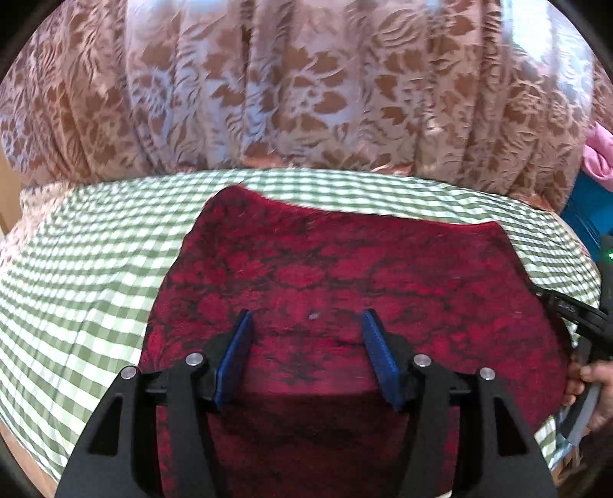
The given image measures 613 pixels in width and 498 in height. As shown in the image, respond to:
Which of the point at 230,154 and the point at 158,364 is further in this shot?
the point at 230,154

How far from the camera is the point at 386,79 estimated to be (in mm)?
318

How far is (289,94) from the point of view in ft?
1.154

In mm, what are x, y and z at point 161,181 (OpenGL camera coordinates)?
(-288, 151, -387)

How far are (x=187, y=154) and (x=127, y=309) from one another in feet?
1.223

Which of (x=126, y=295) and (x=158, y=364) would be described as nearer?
(x=158, y=364)

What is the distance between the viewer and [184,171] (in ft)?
1.443

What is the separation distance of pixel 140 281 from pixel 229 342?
19.2 centimetres

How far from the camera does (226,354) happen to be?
80 mm

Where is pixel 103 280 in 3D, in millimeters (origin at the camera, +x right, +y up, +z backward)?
(-245, -29, -206)

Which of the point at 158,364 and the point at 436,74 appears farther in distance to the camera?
the point at 436,74

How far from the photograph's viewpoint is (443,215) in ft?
1.147

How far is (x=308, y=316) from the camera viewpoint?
0.413 feet

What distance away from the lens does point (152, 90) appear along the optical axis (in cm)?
27.5

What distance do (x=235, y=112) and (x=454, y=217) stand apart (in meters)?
0.432

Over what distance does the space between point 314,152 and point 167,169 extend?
0.322 metres

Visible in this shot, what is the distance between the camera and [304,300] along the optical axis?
13.5 centimetres
